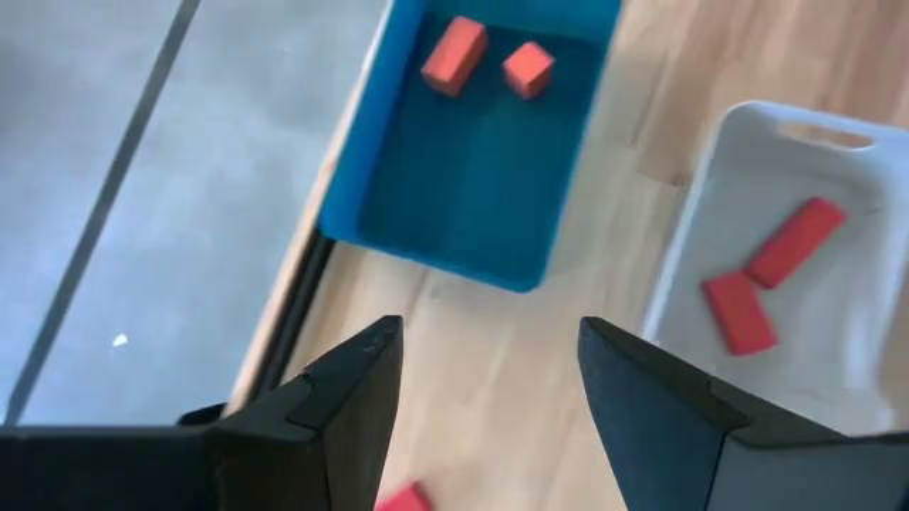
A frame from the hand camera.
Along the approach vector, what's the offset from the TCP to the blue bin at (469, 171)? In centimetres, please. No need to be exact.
approx. 32 cm
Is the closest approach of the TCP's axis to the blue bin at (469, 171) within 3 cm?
yes
